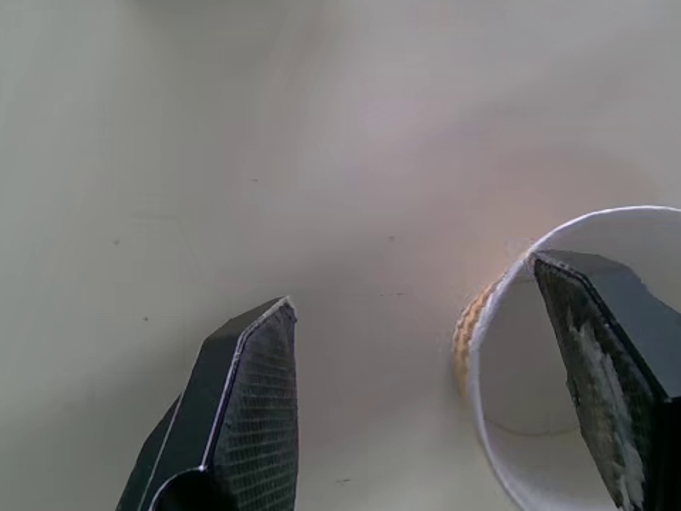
the spot at (612, 286) vs the spot at (381, 256) closest	spot at (612, 286)
Euclidean the spot at (381, 256)–the spot at (676, 150) (centimetres)	11
the spot at (93, 36) depth from viewpoint (centimetres)	19
the spot at (583, 135) camera range (centimetres)	19
estimated depth of the spot at (417, 299) (centimetres)	18
line length the spot at (583, 135) to the spot at (417, 299) (centimetres)	8
the spot at (676, 150) distance from viewpoint (centimetres)	19
the spot at (577, 161) z distance from camera (centimetres)	19
